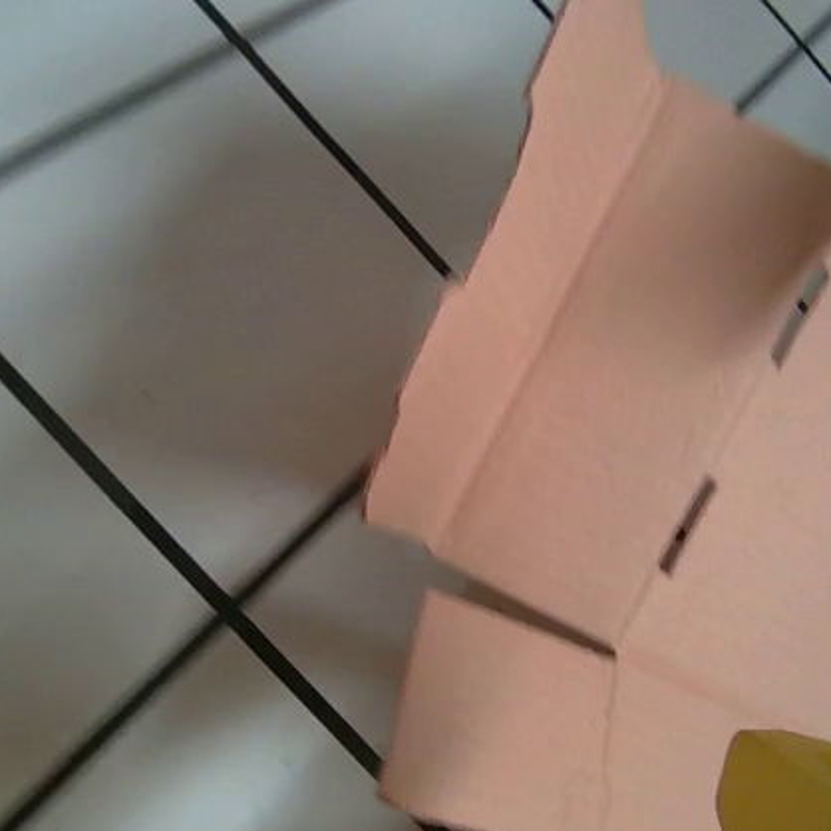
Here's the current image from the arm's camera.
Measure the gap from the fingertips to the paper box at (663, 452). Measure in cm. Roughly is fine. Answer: 9 centimetres
